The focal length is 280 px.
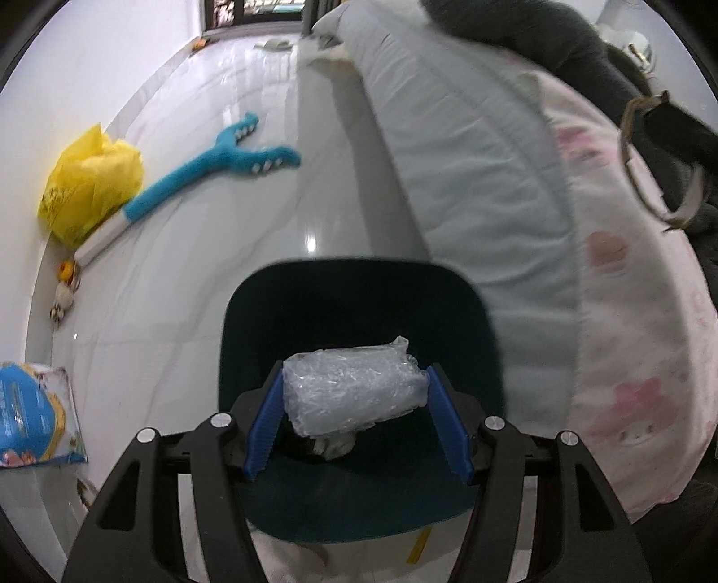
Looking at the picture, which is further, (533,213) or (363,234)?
(363,234)

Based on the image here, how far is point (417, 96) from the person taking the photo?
0.311m

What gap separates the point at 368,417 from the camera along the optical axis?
100 millimetres

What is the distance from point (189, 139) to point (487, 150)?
81.2 cm

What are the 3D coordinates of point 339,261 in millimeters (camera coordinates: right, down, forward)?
(-15, -29, 220)

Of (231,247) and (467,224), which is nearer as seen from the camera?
(467,224)

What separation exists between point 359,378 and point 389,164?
2.292 feet

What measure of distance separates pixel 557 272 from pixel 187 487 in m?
0.576

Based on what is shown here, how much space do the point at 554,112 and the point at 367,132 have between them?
0.682 metres

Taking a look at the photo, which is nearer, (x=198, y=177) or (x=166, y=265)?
(x=166, y=265)

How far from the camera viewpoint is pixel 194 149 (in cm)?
60.2

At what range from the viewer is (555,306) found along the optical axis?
0.167 meters

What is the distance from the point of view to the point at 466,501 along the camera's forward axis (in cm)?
16.9

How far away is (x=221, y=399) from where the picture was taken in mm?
163

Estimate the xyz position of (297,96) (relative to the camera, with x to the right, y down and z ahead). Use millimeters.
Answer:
(-209, -704, 766)

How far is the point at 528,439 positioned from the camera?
0.223 ft

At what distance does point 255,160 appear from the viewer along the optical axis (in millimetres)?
568

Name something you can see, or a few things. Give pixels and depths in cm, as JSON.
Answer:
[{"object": "floor", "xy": [188, 287], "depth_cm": 46.3}, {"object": "wad", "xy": [354, 396], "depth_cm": 9.8}, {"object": "dark bin", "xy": [251, 314], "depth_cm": 21.9}]
